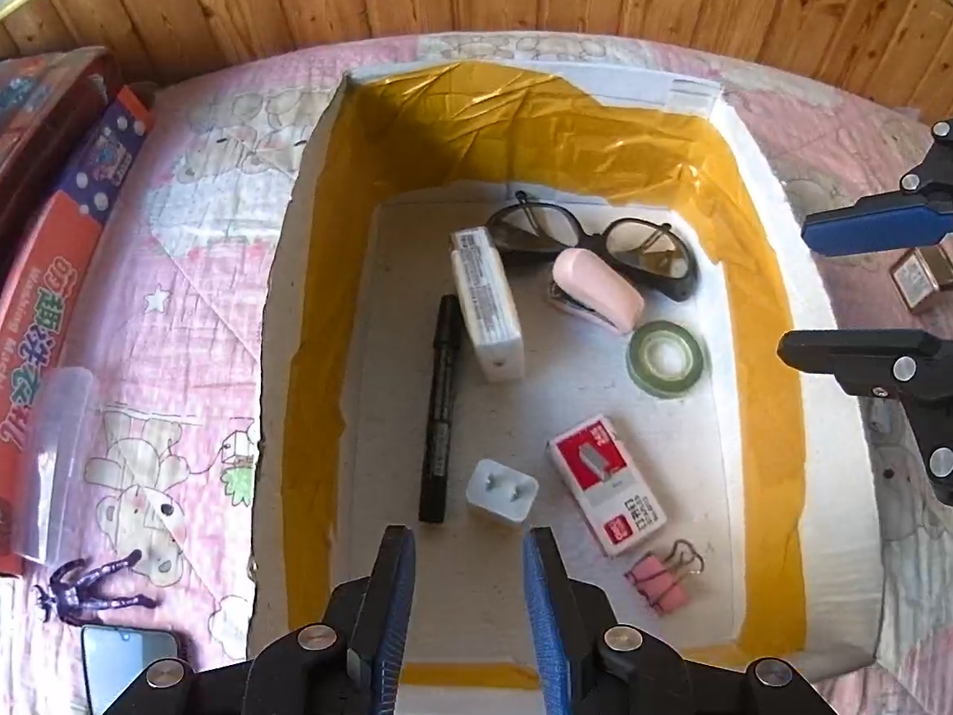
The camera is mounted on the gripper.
Operator: Which of the tissue pack or the white plug would a wiper moving upward from the image's bottom border reach sooner?
Robot: The white plug.
Operator: If a sideways scanning beam hits the pink binder clip after the tissue pack, is it travelling toward the left or right?
Robot: Right.
Operator: With left and right reversed by mistake, which of the pink binder clip or the tissue pack would be picked as 'the one on the left'?
Robot: The pink binder clip.
Operator: After exchanging the two side halves of this picture, would the right half contain the green tape roll?
Robot: No.
Operator: Splitting the picture with one vertical line so the white plug and the green tape roll land on different sides, which side gets the white plug: left or right?
Robot: Left.
